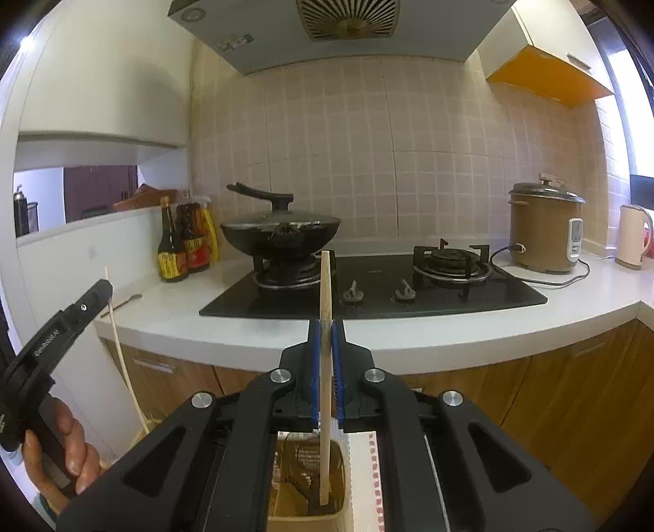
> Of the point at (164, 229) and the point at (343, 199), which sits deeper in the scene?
The point at (343, 199).
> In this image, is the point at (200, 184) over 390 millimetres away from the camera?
Yep.
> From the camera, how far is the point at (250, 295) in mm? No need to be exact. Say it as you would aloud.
Five hundred fifty-one millimetres.
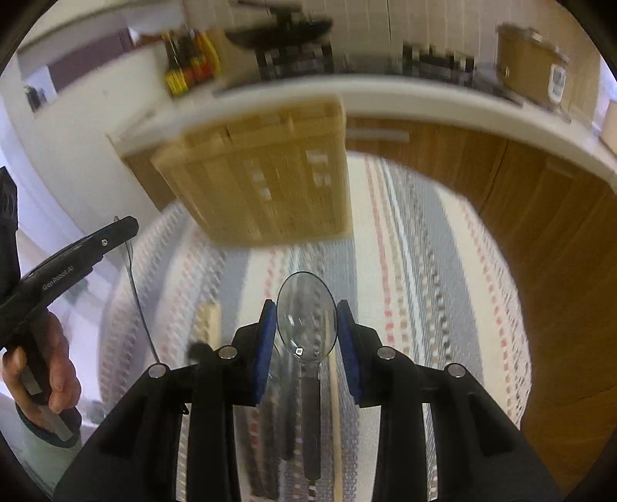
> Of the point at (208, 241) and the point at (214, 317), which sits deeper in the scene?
The point at (208, 241).
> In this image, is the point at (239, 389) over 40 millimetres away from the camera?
Yep.
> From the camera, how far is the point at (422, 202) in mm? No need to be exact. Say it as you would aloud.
Two hundred eighty-five millimetres.
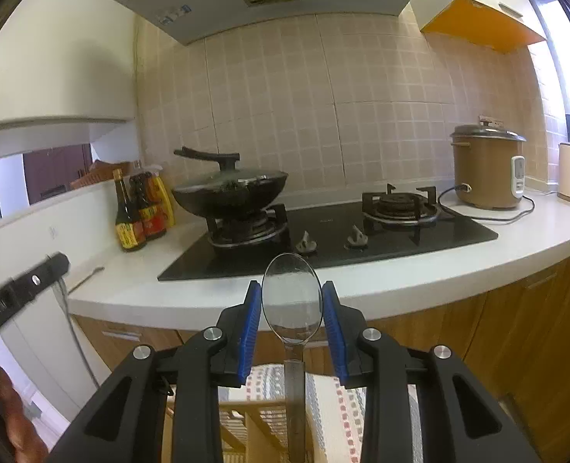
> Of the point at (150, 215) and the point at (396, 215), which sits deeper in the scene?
The point at (150, 215).
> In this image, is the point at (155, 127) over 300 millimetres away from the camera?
Yep.
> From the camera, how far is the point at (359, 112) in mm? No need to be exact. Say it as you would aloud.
Seven hundred fifty-three millimetres.
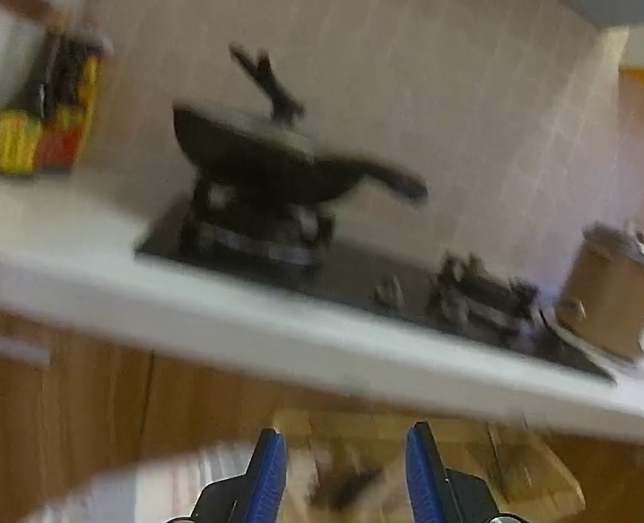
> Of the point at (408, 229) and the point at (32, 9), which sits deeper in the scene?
The point at (408, 229).
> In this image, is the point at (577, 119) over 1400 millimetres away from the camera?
Nope.
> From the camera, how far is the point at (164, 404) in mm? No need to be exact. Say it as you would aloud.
Four hundred forty-eight millimetres.
